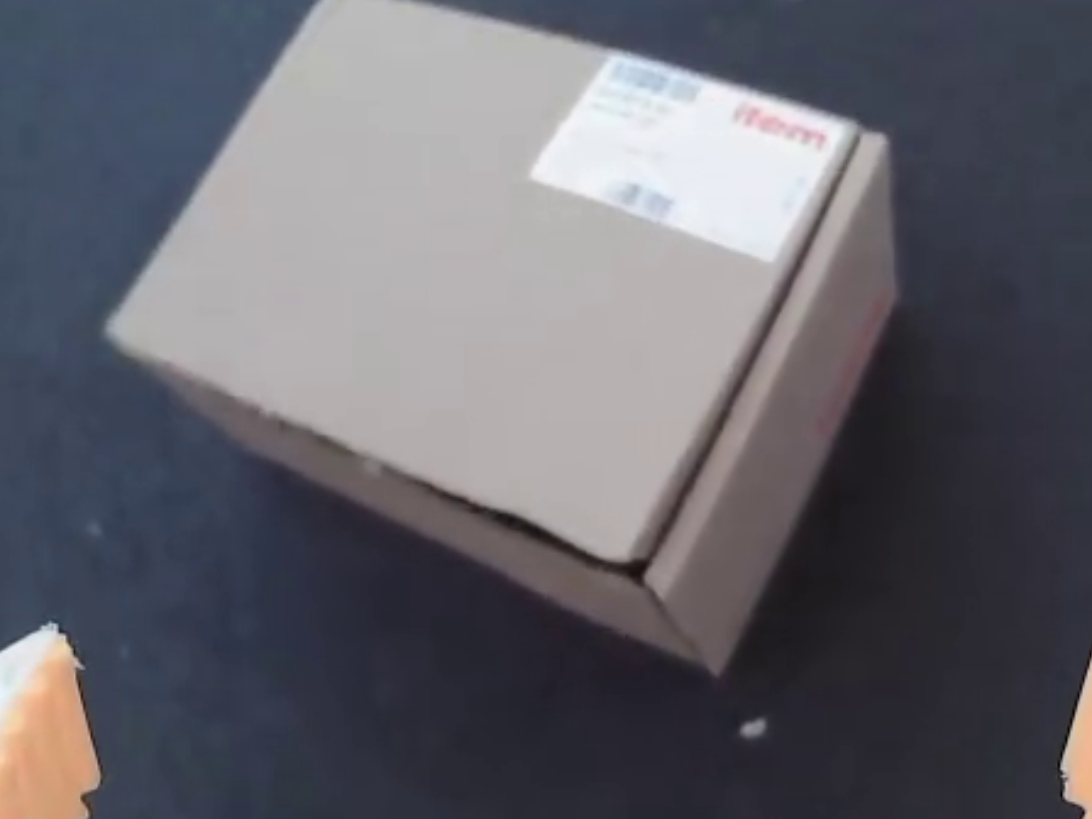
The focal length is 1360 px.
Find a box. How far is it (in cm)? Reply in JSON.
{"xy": [543, 294], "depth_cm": 32.0}
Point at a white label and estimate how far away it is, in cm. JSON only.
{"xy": [712, 160], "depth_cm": 32.1}
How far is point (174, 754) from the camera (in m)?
0.408
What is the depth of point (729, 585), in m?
0.343
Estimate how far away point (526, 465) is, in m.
0.306
